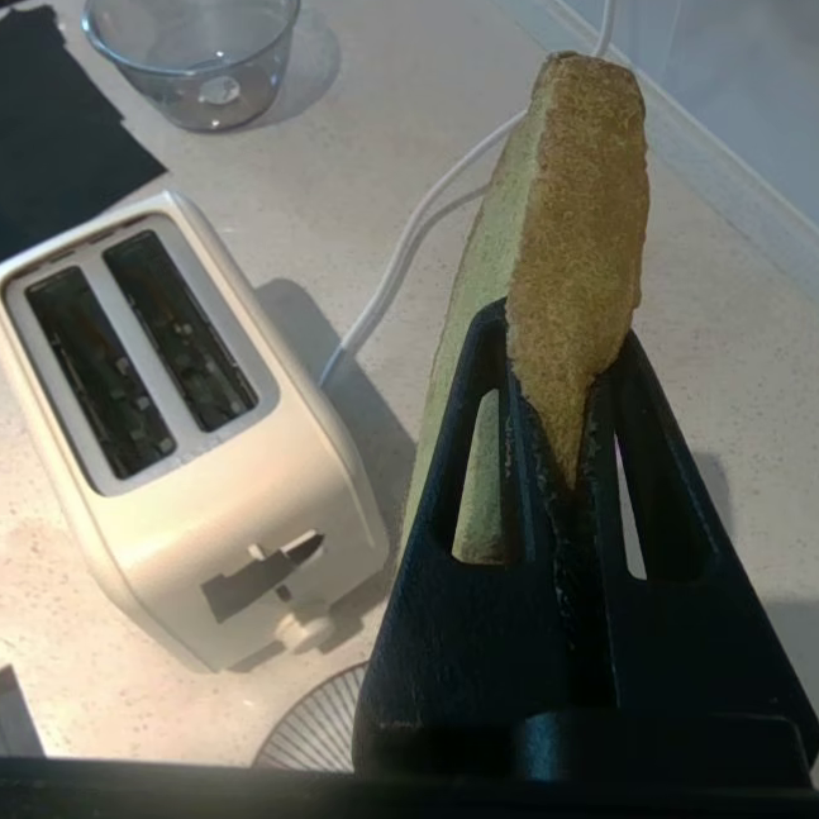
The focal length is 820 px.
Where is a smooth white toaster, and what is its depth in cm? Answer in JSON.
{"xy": [191, 441], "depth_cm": 38.2}
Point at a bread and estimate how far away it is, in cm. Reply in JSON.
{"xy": [557, 234], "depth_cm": 11.0}
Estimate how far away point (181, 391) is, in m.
0.398
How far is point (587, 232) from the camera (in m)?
0.111
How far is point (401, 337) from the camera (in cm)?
61.1
